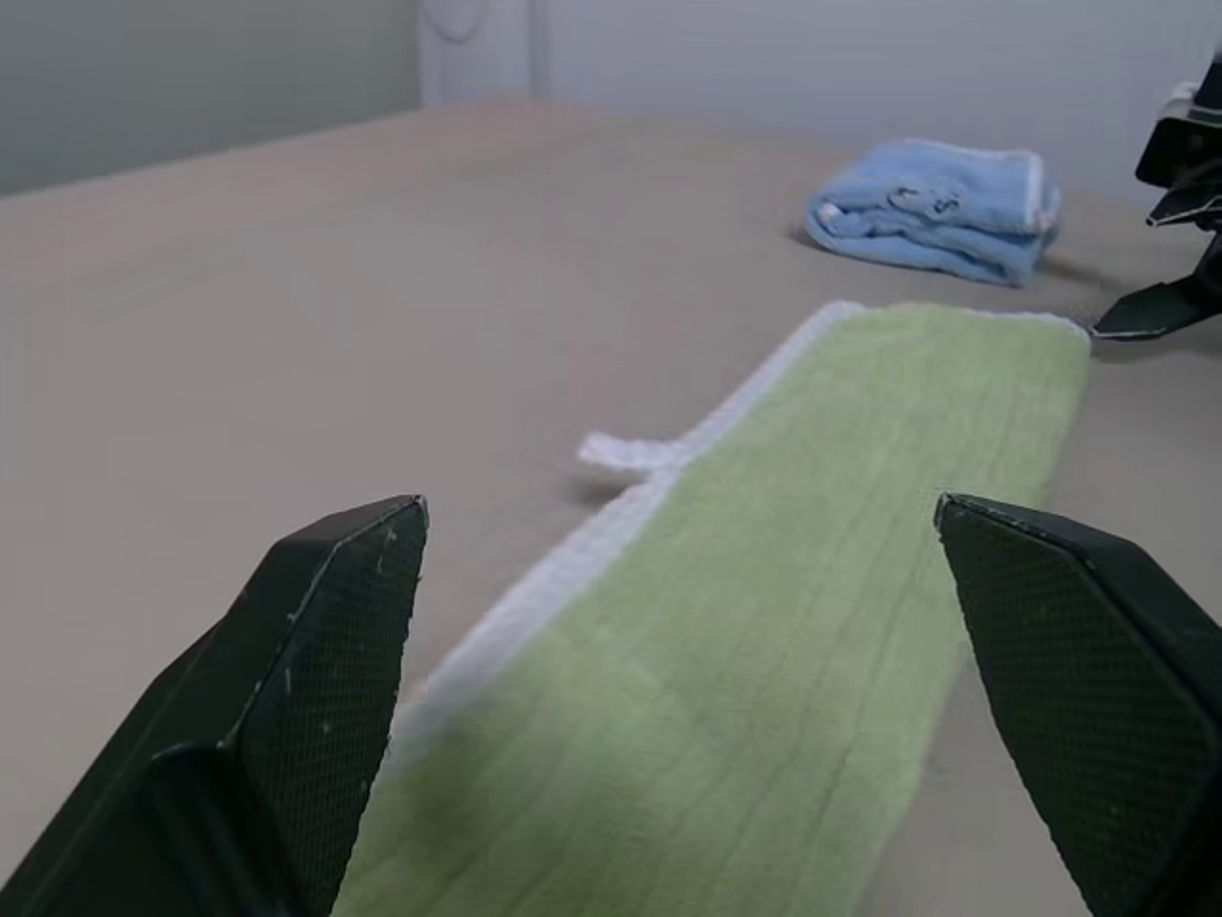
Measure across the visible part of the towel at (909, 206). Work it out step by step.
True span ≈ 15.1 cm
Edges: (816, 196), (1057, 222)
Apparent span = √((1057 − 816)² + (222 − 196)²) = 242 px
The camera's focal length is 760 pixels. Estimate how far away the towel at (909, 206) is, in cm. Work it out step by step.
Depth = focal length × true span ÷ apparent span = 760 × 15.1 ÷ 242 = 47.4 cm
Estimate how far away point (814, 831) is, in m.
0.170
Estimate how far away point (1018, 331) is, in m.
0.402
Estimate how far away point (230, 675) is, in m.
0.060
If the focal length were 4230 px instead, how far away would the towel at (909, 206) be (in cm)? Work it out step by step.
Depth = focal length × true span ÷ apparent span = 4230 × 15.1 ÷ 242 = 263.9 cm
